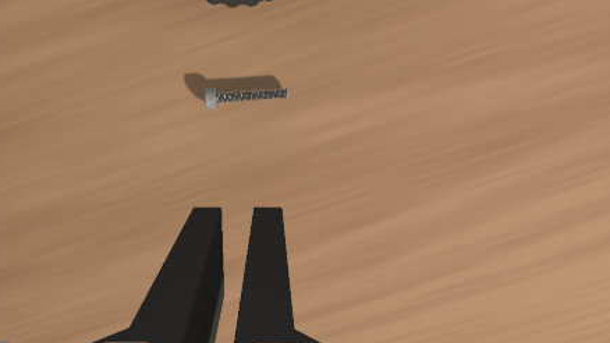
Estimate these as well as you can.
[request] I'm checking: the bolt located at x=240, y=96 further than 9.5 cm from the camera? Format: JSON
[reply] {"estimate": true}
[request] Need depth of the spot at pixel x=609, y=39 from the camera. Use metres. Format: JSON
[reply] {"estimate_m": 0.222}
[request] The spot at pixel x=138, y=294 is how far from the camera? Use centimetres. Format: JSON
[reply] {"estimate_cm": 24.3}
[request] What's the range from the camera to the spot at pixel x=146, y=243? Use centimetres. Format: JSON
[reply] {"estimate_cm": 23.6}
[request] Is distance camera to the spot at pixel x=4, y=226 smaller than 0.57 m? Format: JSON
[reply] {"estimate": true}
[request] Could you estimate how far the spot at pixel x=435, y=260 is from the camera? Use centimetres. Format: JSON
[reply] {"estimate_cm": 24.5}
